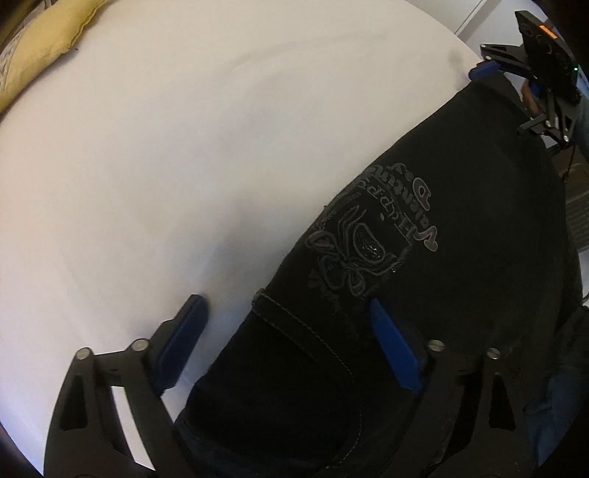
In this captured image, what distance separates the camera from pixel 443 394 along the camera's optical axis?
0.135 ft

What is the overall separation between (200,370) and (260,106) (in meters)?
0.19

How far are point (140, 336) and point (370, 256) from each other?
0.501 ft

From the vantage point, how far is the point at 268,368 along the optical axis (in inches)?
3.90

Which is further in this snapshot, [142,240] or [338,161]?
[338,161]

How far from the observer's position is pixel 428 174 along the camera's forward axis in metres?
0.14

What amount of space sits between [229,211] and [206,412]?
11.6 cm

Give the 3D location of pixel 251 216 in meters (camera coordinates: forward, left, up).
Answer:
(0.139, 0.024, 0.015)

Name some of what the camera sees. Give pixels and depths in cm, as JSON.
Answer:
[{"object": "white bed", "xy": [165, 154], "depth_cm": 13.6}, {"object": "grey printed emblem", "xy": [371, 242], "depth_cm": 12.0}]

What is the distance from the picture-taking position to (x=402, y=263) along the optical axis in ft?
0.41

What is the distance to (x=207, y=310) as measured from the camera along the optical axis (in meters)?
0.12

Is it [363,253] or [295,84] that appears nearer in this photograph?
[363,253]

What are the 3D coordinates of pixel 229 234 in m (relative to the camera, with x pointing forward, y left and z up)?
(0.136, 0.037, 0.004)

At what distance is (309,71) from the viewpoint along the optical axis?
0.17 m

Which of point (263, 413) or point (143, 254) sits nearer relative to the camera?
point (263, 413)

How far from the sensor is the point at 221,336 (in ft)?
0.41

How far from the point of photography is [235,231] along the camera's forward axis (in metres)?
0.14

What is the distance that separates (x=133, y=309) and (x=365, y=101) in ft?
0.81
